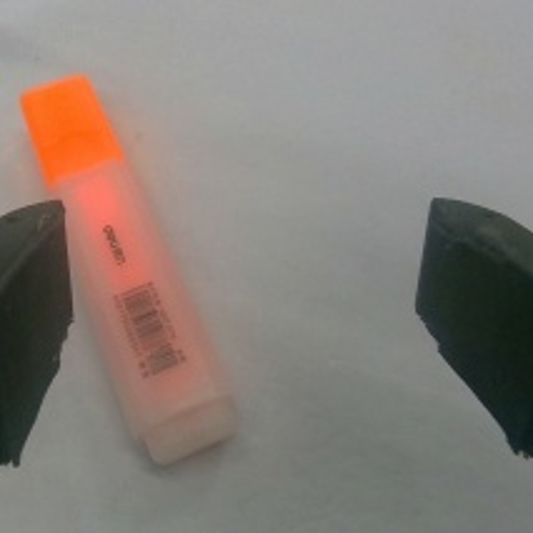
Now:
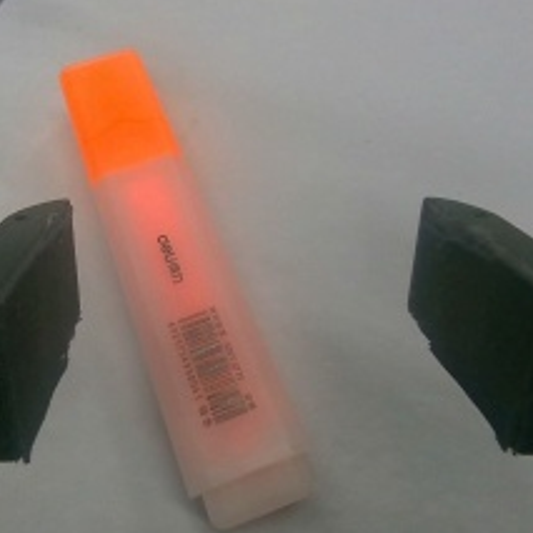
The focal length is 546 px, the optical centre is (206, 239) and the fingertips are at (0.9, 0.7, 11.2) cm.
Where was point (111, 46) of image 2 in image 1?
[64, 73]
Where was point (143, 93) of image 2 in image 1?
[91, 110]
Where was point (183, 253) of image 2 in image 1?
[126, 240]
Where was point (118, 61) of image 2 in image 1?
[70, 84]
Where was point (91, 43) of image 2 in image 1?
[48, 72]
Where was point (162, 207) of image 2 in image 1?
[108, 203]
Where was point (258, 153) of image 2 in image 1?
[196, 159]
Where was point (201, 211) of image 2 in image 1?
[142, 205]
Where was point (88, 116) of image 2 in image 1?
[44, 131]
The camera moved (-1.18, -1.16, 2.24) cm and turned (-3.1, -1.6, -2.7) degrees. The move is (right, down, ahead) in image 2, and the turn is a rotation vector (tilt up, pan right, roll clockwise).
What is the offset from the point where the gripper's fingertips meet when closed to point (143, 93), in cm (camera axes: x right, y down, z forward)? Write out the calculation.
Match in image 1: (91, 110)
Lens distortion: small
Corrected for the turn = (91, 110) rotated by (3.1, 1.6, 2.7) degrees = (112, 74)
Shift in x = 112 - 143 = -31 px
Pixels from centre = 112 - 206 = -94 px
Depth = (focal length * move right - pixels from centre * move ahead) / shift = (546 * (-1.18) - (-94) * 2.24) / (-31) = (-644.28 - (-210.56)) / (-31) = -433.72 / (-31) = 14.0 cm
Right of the camera = (x - centre x) * depth / focal length = (143 - 206) * 14.0 / 546 = -1.6 cm
Down from the camera = (y - centre y) * depth / focal length = (93 - 239) * 14.0 / 546 = -3.7 cm
From the fingertips = (right, down, depth) - fingertips = (-1.6, -3.7, 14.0) - (0.9, 0.7, 11.2) = (-2.5, -4.4, 2.8) cm
If I closed now, would that point be between the fingertips? no
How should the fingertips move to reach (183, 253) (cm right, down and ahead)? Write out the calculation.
Match in image 1: (126, 240)
Lens distortion: small
Corrected for the turn = (126, 240) rotated by (3.1, 1.6, 2.7) degrees = (142, 207)
Shift in y = 207 - 253 = -46 px
Pixels from centre = 207 - 239 = -32 px
Depth = (focal length * move down - pixels from centre * move ahead) / shift = (546 * (-1.16) - (-32) * 2.24) / (-46) = (-633.36 - (-71.68)) / (-46) = -561.68 / (-46) = 12.2 cm
Right of the camera = (x - centre x) * depth / focal length = (183 - 206) * 12.2 / 546 = -0.5 cm
Down from the camera = (y - centre y) * depth / focal length = (253 - 239) * 12.2 / 546 = 0.3 cm
From the fingertips = (right, down, depth) - fingertips = (-0.5, 0.3, 12.2) - (0.9, 0.7, 11.2) = (-1.4, -0.4, 1.0) cm
If I closed now, would that point be between the fingertips? maybe
